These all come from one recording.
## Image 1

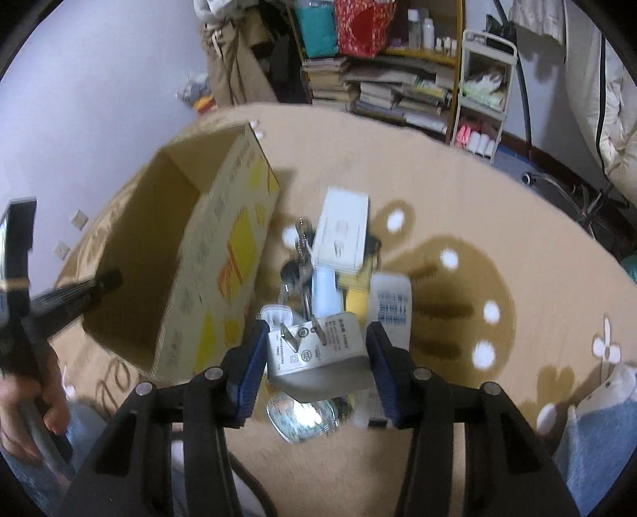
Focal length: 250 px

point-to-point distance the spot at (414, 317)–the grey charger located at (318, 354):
142 millimeters
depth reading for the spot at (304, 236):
262 millimeters
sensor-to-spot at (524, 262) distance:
204 millimeters
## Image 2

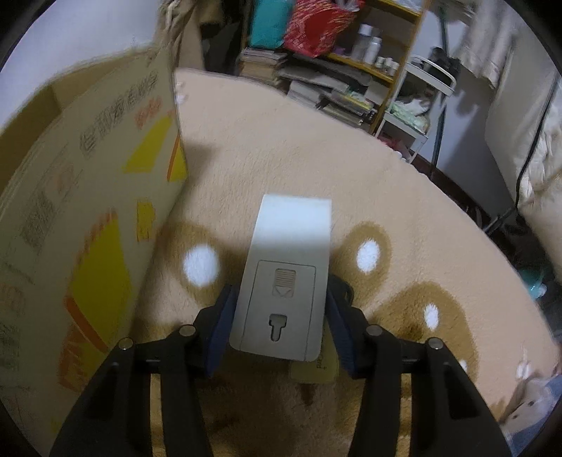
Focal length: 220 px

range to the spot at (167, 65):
75 millimeters
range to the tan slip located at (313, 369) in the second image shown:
103 millimeters
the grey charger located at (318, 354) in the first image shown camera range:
97 millimeters
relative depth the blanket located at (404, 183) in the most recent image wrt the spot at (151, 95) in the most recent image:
143 millimeters
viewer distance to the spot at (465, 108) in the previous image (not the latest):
745 millimeters
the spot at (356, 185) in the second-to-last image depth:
290 millimeters
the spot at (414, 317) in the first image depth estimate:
208 millimeters
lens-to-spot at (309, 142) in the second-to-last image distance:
347 millimeters
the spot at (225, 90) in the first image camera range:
892 millimeters
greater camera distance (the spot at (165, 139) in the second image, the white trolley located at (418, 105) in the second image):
the white trolley located at (418, 105) in the second image
